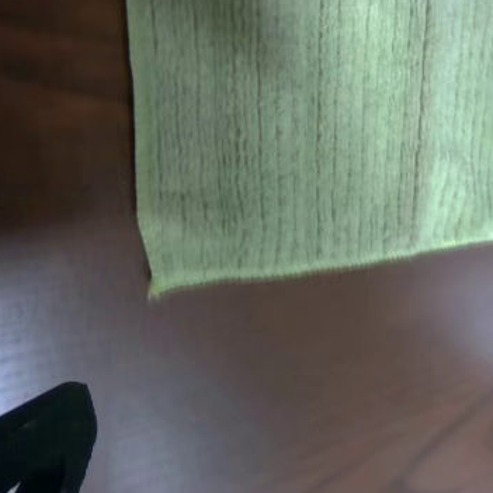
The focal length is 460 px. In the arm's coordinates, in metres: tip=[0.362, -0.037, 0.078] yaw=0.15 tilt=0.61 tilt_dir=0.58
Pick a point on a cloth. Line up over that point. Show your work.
Cloth: at (372, 125)
Spot straight below the gripper: (167, 293)
Offset right in the image ≈ 0.093 m
Offset up in the image ≈ 0.063 m
Image right, in the arm's axes = (cos(yaw), sin(yaw)) = (cos(0.15), sin(0.15)) = (0.989, 0.149)
Image up, in the arm's axes = (-sin(yaw), cos(yaw)) = (-0.149, 0.989)
Move = offset right × image right + offset up × image up = 0.093 × (0.989, 0.149) + 0.063 × (-0.149, 0.989) = (0.083, 0.076) m
Goal = tip + move = (0.362, -0.037) + (0.083, 0.076) = (0.445, 0.039) m
Distance to move = √(0.083² + 0.076²) = 0.113 m
Already lined up (within 0.02 m)? 0.113 ≥ 0.02, so no
